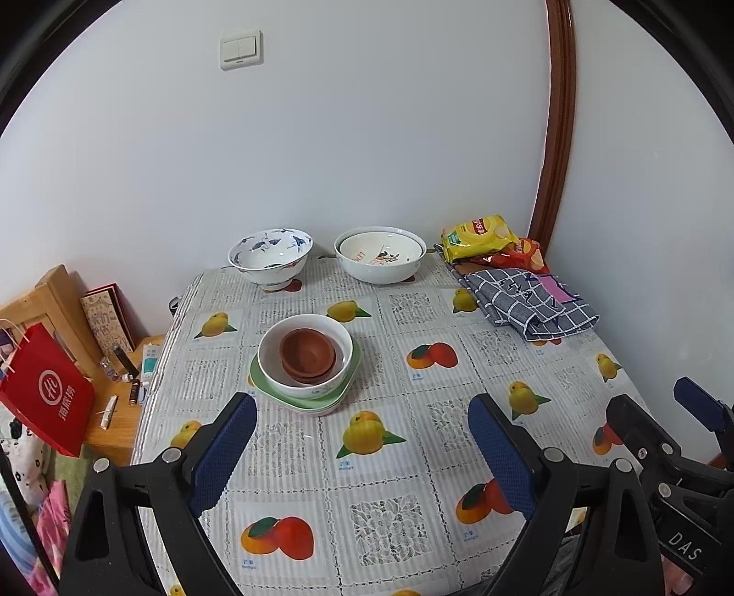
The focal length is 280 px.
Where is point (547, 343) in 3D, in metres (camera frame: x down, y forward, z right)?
(0.047, 0.452, 0.351)

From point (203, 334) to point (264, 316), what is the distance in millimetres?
123

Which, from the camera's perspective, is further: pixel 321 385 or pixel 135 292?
pixel 135 292

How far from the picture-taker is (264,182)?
0.547 m

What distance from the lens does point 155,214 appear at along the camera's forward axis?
1.683 feet

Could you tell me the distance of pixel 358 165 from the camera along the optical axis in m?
0.564

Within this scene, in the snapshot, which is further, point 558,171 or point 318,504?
point 558,171

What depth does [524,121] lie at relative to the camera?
52.3cm

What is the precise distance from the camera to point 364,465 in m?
0.302

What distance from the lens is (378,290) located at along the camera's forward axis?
0.566m

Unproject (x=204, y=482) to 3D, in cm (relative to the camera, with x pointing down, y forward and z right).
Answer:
(4.8, 6.3, -4.7)

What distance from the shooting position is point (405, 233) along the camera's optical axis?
0.635 m

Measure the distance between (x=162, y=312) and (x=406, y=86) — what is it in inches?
34.45

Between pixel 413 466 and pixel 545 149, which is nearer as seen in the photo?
pixel 413 466

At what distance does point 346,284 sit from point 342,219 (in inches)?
6.85

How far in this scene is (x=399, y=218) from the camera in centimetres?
66.8

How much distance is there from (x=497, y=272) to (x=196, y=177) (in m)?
0.703

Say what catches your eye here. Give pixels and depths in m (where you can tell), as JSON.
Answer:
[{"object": "white ceramic bowl", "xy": [304, 390], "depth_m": 0.310}, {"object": "yellow crisp packet", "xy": [480, 239], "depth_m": 0.593}, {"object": "folded grey checked cloth", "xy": [528, 300]}, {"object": "fruit-print tablecloth", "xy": [381, 459], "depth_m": 0.309}]
